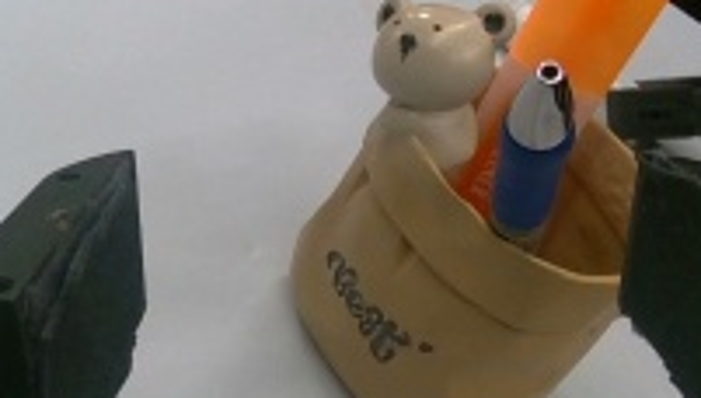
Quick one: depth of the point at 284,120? Approximately 29.6cm.
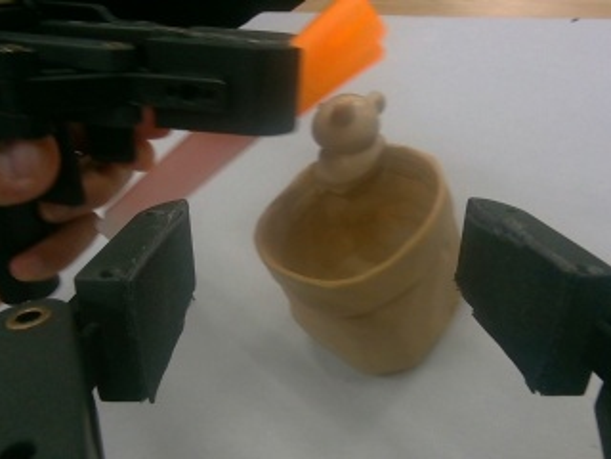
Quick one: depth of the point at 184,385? Approximately 21.5cm.
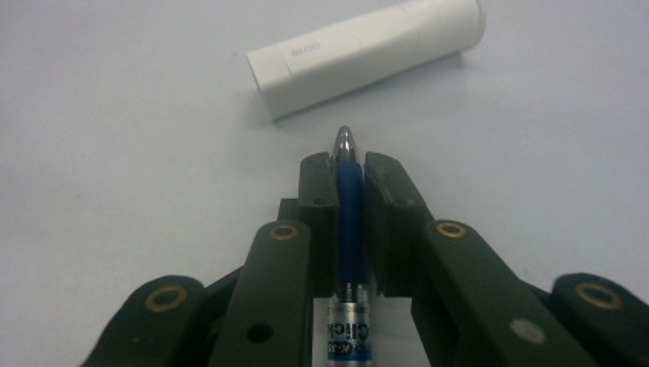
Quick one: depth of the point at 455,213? Approximately 11.0cm.
